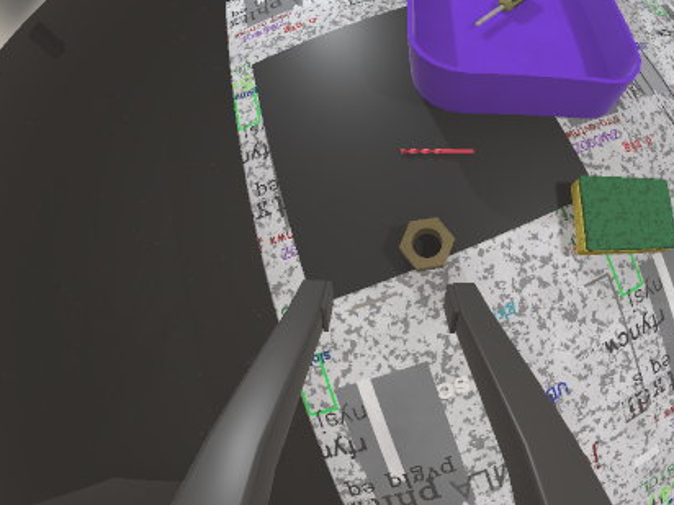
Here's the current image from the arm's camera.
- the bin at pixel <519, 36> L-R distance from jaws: right by 15.3 cm
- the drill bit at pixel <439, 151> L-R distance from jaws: right by 4.9 cm
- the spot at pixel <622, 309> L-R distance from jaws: right by 21.1 cm
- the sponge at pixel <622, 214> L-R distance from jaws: right by 20.4 cm
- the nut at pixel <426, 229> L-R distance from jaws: right by 3.3 cm
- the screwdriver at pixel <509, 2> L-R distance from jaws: right by 14.5 cm
